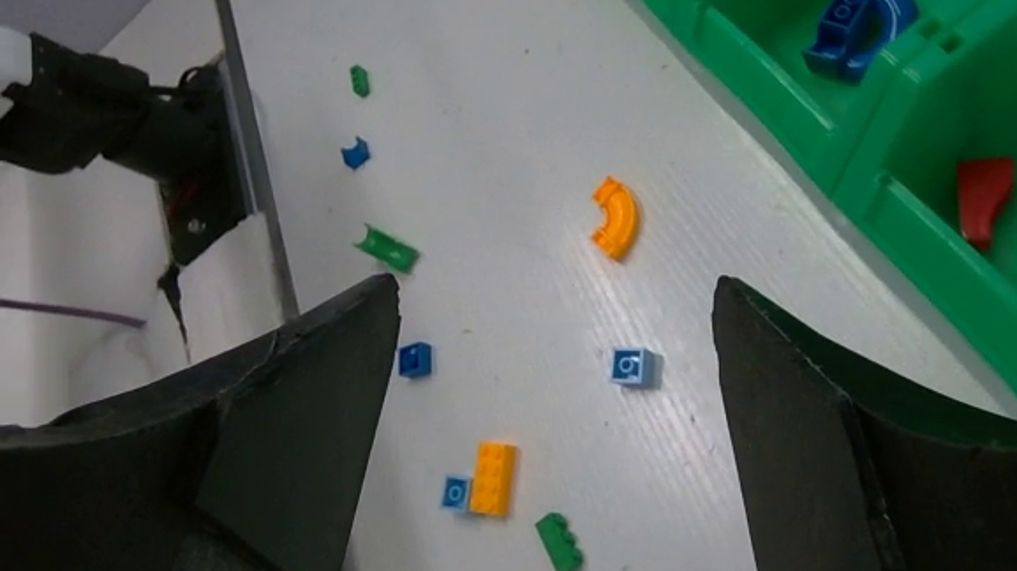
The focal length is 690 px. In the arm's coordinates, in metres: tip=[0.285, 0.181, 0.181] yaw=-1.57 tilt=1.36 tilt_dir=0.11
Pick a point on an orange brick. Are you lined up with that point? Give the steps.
Orange brick: at (494, 476)
Going straight down, the gripper lands at: (770, 414)
Error right in the image ~ -0.132 m
Error up in the image ~ -0.019 m
Image right, in the arm's axes = (cos(yaw), sin(yaw)) = (cos(-1.57), sin(-1.57)) = (0.001, -1.000)
Image up, in the arm's axes = (-sin(yaw), cos(yaw)) = (1.000, 0.001)
Move = error right * image right + error up * image up = -0.132 * (0.001, -1.000) + (-0.019) * (1.000, 0.001) = (-0.019, 0.132) m
New position = tip + move = (0.285, 0.181) + (-0.019, 0.132) = (0.266, 0.313) m
Length of the move = sqrt((-0.019)**2 + 0.132**2) = 0.133 m
Lined up (within 0.02 m)? 0.133 >= 0.02, so no
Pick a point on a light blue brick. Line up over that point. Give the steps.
Light blue brick: at (633, 367)
Going straight down, the gripper lands at: (770, 414)
Error right in the image ~ -0.057 m
Error up in the image ~ 0.024 m
Image right, in the arm's axes = (cos(yaw), sin(yaw)) = (cos(-1.57), sin(-1.57)) = (0.001, -1.000)
Image up, in the arm's axes = (-sin(yaw), cos(yaw)) = (1.000, 0.001)
Move = error right * image right + error up * image up = -0.057 * (0.001, -1.000) + 0.024 * (1.000, 0.001) = (0.024, 0.057) m
New position = tip + move = (0.285, 0.181) + (0.024, 0.057) = (0.309, 0.238) m
Length of the move = sqrt(0.024**2 + 0.057**2) = 0.062 m
Lined up to begin with (within 0.02 m)? 0.062 >= 0.02, so no
